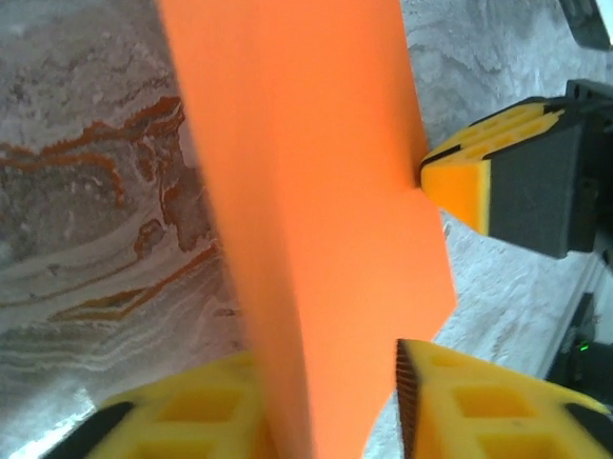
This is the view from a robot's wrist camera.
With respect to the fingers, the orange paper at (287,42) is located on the left.
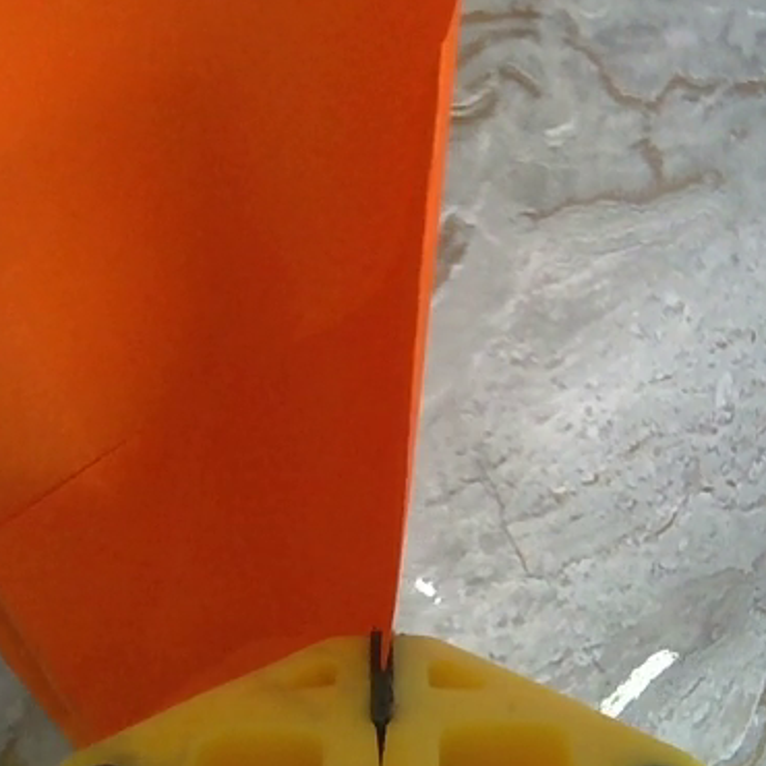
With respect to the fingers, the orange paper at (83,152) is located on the left.
